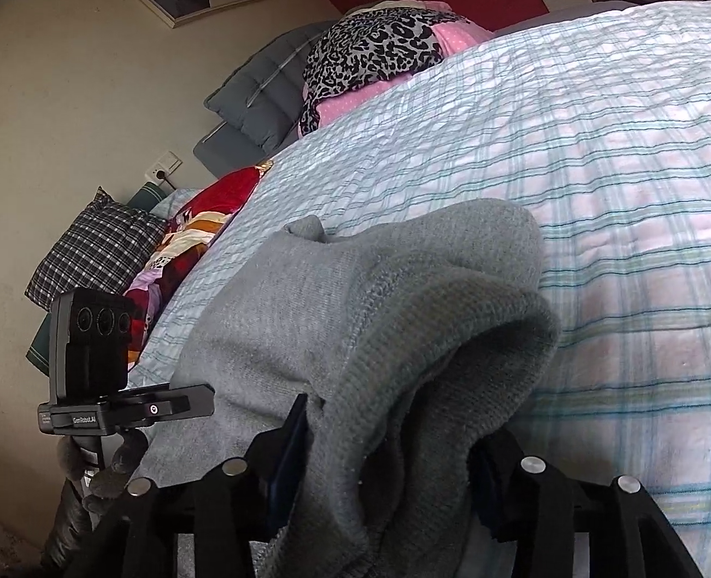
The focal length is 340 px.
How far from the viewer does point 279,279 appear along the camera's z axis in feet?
0.54

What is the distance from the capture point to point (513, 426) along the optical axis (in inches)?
3.86

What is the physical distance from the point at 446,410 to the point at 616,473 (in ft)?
0.19

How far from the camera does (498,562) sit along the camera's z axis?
68mm

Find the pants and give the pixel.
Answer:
(384, 310)

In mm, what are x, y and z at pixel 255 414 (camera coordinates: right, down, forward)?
(-46, 56, 141)

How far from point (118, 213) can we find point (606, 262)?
115.6 centimetres

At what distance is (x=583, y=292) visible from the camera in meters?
0.12

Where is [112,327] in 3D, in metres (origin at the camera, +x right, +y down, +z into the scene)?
(-0.200, 0.026, 0.221)

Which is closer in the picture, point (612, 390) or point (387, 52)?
point (612, 390)

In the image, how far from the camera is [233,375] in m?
0.15

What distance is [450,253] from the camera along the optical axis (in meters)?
0.14

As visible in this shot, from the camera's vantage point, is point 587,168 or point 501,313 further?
point 587,168

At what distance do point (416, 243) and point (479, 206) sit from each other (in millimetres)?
37

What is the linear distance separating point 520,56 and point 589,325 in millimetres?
488

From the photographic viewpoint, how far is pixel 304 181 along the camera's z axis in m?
0.61

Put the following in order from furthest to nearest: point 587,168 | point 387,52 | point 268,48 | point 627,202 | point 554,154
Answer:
1. point 268,48
2. point 387,52
3. point 554,154
4. point 587,168
5. point 627,202

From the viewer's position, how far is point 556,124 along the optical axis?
223mm

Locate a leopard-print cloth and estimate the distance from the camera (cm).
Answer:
(378,42), 83.8 cm

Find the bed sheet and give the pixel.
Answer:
[657, 190]
